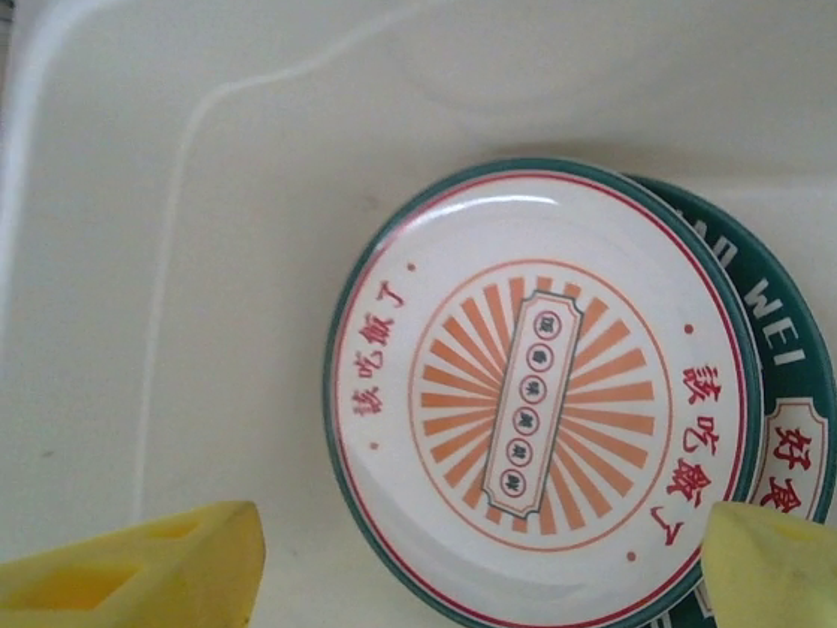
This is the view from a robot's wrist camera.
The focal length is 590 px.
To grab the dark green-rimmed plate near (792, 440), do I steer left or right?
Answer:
Right
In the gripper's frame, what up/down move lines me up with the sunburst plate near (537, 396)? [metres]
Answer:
0.054 m down
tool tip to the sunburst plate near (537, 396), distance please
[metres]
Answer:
0.132 m
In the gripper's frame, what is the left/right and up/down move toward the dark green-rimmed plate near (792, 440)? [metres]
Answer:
0.097 m to the right / 0.043 m down
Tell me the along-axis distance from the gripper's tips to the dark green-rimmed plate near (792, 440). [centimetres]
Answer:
7.9 cm
